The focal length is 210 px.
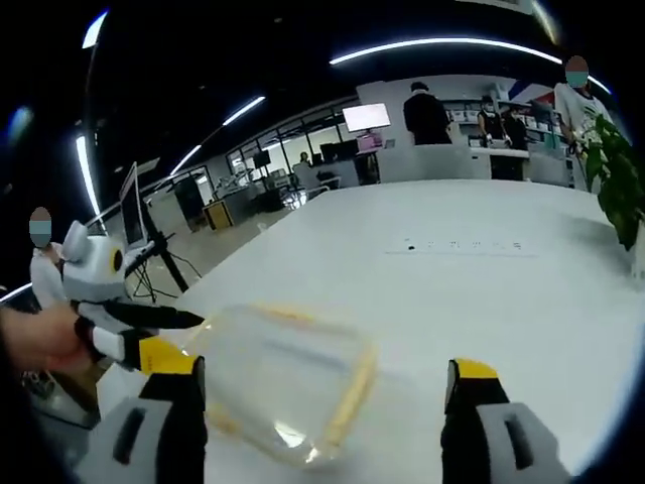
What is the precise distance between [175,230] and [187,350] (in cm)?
584.8

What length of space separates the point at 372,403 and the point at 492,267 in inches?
10.21

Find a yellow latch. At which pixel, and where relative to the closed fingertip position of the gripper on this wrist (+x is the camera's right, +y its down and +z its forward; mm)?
[351,396], offset (14, 71, 39)

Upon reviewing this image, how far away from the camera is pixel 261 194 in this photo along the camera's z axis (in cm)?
465.5

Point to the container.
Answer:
(281, 379)

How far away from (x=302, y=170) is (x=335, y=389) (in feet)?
8.997

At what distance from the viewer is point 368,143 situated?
2.543m

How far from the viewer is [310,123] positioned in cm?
460.6

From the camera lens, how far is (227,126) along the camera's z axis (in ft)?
13.410

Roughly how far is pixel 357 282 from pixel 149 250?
0.550m

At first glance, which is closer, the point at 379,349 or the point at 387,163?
the point at 379,349

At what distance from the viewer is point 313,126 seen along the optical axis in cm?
462.8

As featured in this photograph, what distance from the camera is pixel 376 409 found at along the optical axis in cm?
14.8

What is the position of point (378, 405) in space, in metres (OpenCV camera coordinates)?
(0.048, 0.128, 0.150)

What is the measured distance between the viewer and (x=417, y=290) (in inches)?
10.47

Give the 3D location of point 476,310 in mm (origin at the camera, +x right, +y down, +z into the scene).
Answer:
(182, 60, 201)

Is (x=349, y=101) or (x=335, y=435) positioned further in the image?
(x=349, y=101)

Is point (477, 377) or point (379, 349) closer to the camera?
point (477, 377)

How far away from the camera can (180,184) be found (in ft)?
14.812
